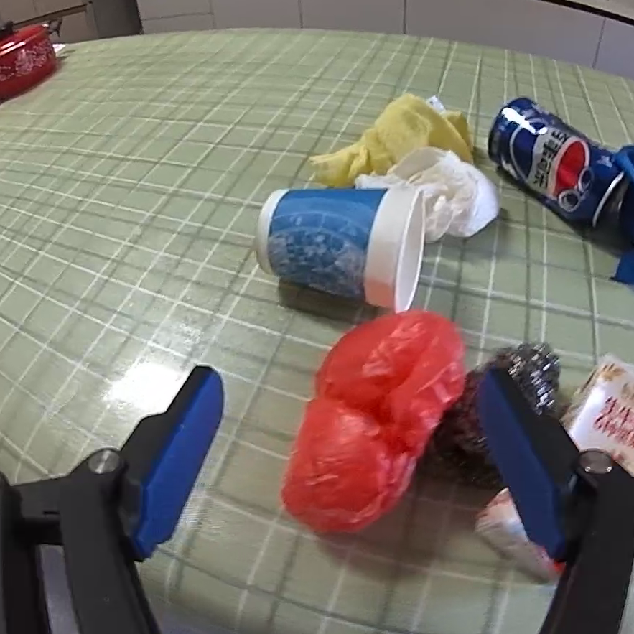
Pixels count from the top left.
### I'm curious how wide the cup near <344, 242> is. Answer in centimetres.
I'd put it at 5.6 cm.

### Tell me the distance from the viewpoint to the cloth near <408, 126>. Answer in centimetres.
Its depth is about 29.8 cm.

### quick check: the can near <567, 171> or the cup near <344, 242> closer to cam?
That's the cup.

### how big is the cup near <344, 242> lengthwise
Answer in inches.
I'd say 3.6 in.

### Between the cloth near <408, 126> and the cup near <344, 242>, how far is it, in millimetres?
About 129 mm, straight-line.

